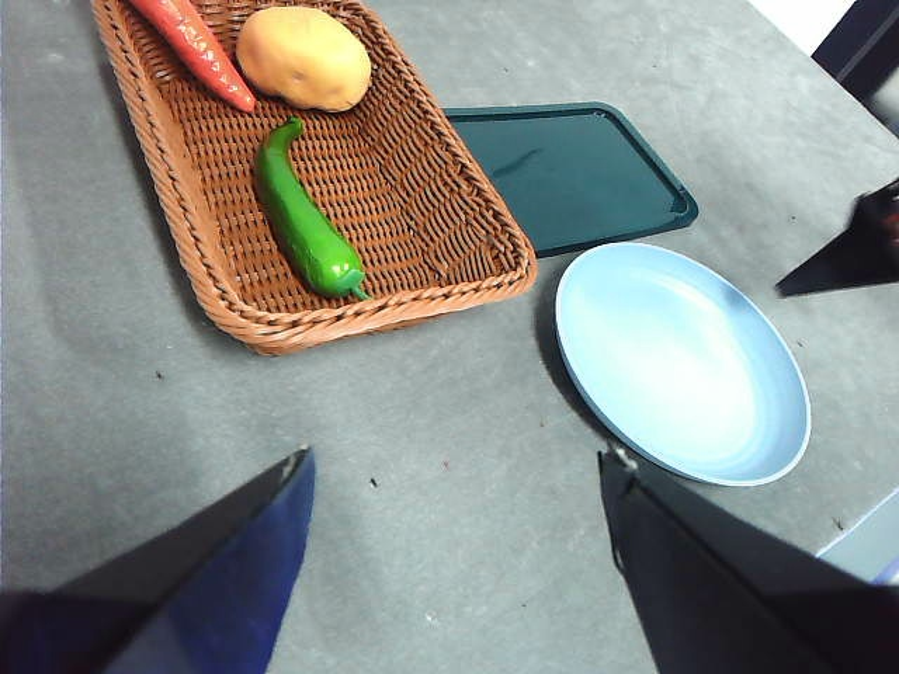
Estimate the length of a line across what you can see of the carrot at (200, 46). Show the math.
Actual size ≈ 2.6 cm
Endpoints: (183, 62), (213, 35)
Apparent size = √((213 − 183)² + (62 − 35)²) = 40 px
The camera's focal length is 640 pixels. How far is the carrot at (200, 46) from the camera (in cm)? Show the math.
Distance = focal length × actual size ÷ apparent size = 640 × 2.6 ÷ 40 = 41.6 cm
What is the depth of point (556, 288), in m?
0.47
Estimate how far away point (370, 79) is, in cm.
47.2
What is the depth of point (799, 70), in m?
0.90
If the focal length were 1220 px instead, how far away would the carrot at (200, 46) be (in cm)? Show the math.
Distance = focal length × actual size ÷ apparent size = 1220 × 2.6 ÷ 40 = 79.3 cm
